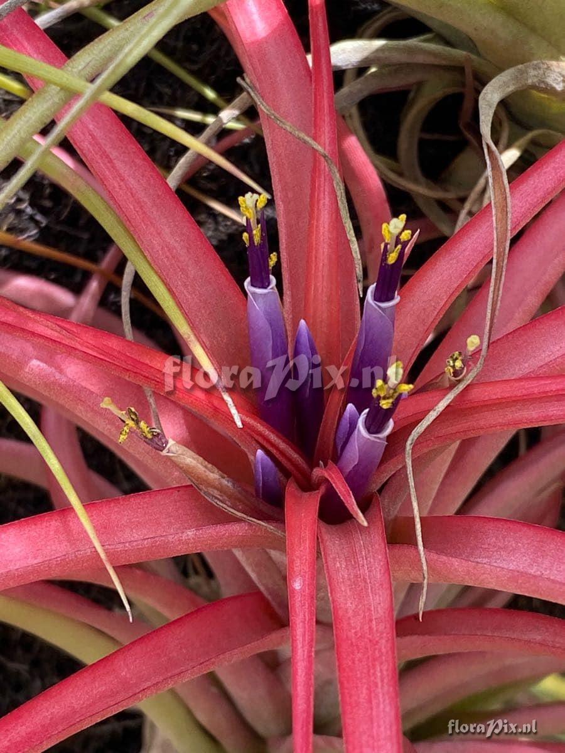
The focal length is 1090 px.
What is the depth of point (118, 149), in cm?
24.6
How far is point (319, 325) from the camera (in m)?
0.250
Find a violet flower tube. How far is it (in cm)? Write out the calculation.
Pixel: (267, 322)
Edge pixels: (251, 193), (285, 435)
Apparent size = √((285 - 251)² + (435 - 193)²) = 244 px
Actual size ≈ 5.4 cm
Depth = focal length · actual size / apparent size = 1090 · 5.4 / 244 = 24.1 cm
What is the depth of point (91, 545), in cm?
22.8
